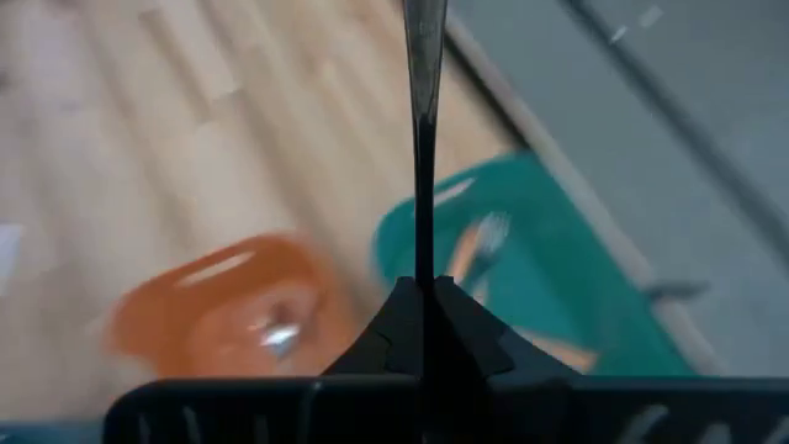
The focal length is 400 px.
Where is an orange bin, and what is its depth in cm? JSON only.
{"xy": [244, 313], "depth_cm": 43.1}
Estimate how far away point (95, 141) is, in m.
0.48
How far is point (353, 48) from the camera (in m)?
0.54
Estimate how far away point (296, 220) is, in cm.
46.6
